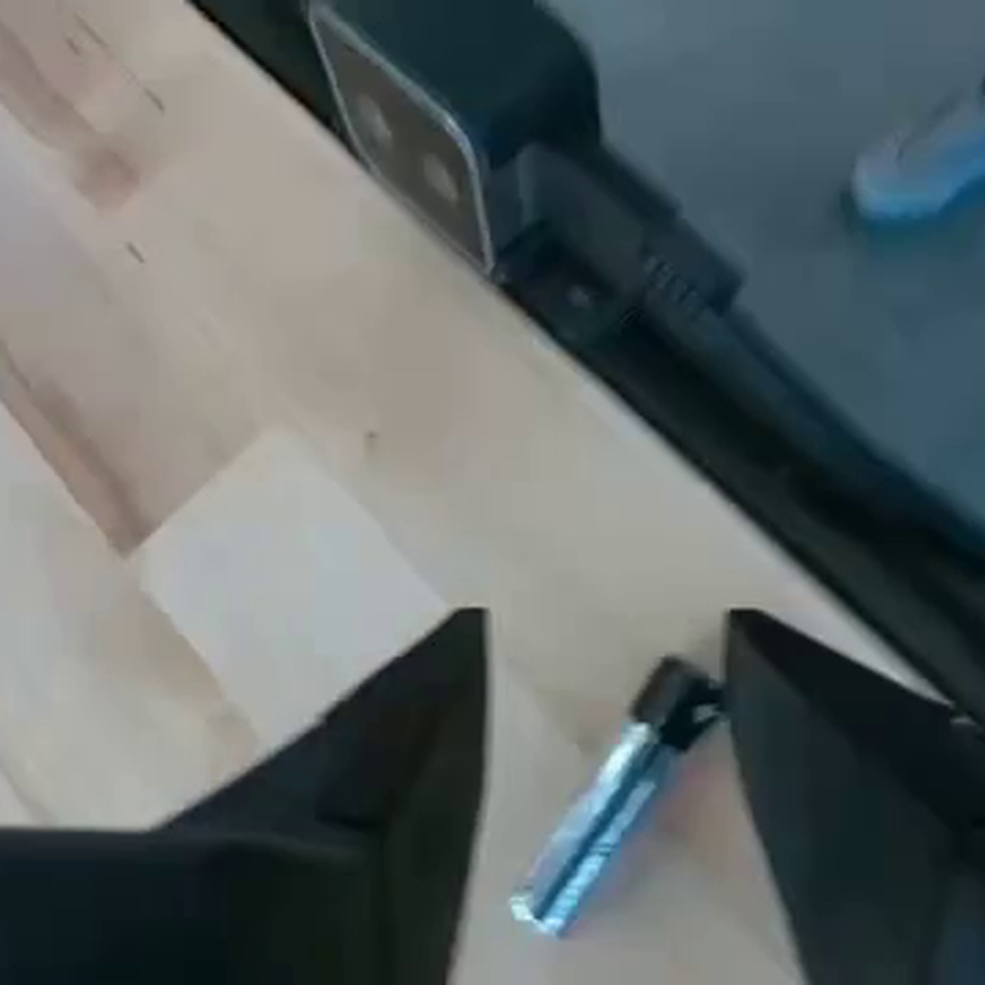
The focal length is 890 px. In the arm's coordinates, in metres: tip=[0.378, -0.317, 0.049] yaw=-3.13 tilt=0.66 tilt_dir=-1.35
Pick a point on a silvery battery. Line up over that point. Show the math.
Silvery battery: at (603, 805)
Going straight down, the gripper lands at: (644, 689)
Offset right in the picture ≈ -0.008 m
Offset up in the picture ≈ -0.020 m
Picture right, in the arm's axes = (cos(yaw), sin(yaw)) = (cos(-3.13), sin(-3.13)) = (-1.000, -0.012)
Picture up, in the arm's axes = (-sin(yaw), cos(yaw)) = (0.012, -1.000)
Move = offset right × picture right + offset up × picture up = -0.008 × (-1.000, -0.012) + (-0.020) × (0.012, -1.000) = (0.008, 0.020) m
Target = tip + move = (0.378, -0.317) + (0.008, 0.020) = (0.386, -0.297) m
Distance to move = √(0.008² + 0.020²) = 0.022 m
Lined up before the move (within 0.02 m)? 0.022 ≥ 0.02, so no
